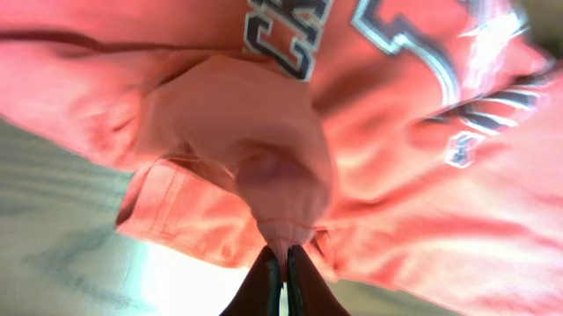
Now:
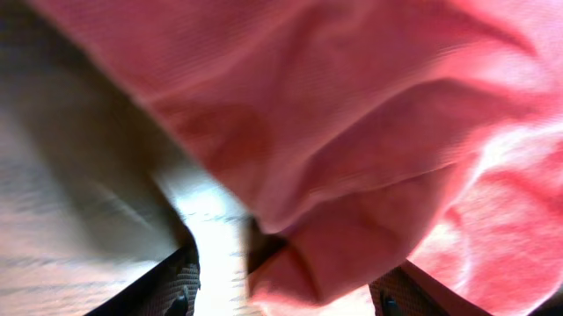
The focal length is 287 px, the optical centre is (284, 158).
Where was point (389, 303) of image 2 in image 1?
on the gripper
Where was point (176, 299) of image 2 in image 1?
on the gripper
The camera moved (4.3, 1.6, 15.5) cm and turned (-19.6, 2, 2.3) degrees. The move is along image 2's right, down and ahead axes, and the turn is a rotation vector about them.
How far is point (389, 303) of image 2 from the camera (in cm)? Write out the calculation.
In image 1: it moves with the camera, so can't triangulate
Depth ≈ 8.2 cm
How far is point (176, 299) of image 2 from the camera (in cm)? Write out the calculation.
In image 1: it moves with the camera, so can't triangulate
Depth ≈ 7.7 cm
